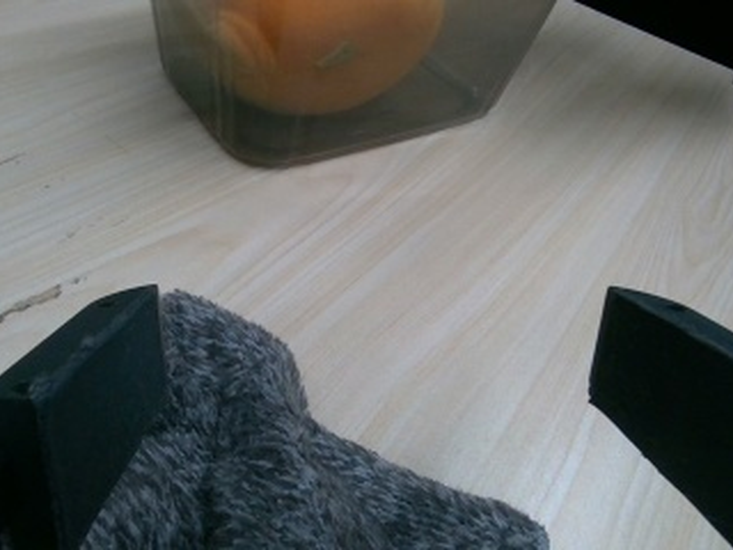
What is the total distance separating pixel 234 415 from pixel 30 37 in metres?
0.288

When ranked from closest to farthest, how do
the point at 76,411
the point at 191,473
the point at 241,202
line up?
the point at 76,411
the point at 191,473
the point at 241,202

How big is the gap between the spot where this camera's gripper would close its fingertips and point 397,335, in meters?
0.092

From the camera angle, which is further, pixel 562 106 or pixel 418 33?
pixel 562 106

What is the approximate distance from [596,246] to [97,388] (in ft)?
0.860

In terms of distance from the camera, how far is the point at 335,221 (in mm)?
240

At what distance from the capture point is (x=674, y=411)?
0.264ft

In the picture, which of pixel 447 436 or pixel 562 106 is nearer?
pixel 447 436

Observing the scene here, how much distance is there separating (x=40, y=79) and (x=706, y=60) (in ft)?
1.932

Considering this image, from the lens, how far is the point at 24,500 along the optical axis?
0.057m

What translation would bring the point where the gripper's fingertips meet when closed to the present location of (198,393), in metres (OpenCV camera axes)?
(-0.053, 0.028, 0.033)

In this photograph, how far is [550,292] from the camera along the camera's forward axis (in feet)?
0.792

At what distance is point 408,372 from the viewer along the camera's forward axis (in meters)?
0.193

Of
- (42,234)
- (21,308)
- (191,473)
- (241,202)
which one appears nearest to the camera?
(191,473)

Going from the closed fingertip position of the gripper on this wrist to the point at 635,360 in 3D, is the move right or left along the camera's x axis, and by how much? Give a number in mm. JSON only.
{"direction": "right", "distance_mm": 44}

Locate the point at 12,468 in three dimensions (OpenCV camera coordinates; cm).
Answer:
(-4.2, 2.3, 5.6)

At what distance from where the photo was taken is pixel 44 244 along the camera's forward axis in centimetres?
19.2

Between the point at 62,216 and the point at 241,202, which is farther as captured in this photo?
the point at 241,202

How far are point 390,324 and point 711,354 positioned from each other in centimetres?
13.9

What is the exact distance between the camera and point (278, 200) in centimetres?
24.0

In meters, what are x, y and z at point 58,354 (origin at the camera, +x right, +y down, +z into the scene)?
(-0.042, 0.011, 0.064)

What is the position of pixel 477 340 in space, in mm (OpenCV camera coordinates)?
(46, 27, 211)

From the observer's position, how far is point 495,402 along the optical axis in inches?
7.62

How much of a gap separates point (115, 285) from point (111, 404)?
13.2 centimetres

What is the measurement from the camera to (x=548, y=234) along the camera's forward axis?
27.0 centimetres

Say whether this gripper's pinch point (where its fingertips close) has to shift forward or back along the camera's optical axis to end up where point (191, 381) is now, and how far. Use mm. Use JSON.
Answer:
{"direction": "forward", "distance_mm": 33}

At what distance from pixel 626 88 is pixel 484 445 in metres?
0.371
